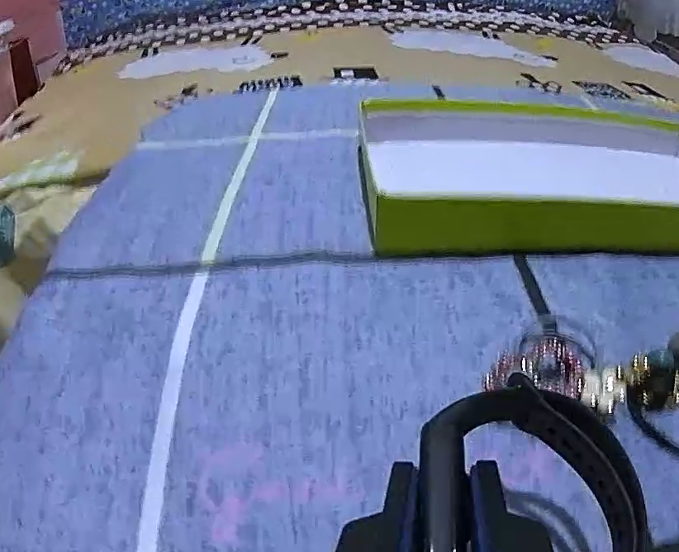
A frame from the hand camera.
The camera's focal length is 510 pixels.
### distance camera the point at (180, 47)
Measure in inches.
40.5

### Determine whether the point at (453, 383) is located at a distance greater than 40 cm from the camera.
No.

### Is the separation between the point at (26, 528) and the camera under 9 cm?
No.

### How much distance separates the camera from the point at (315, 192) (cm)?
30.5

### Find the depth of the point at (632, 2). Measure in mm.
1207

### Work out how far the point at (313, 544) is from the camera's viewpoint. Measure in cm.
13.6

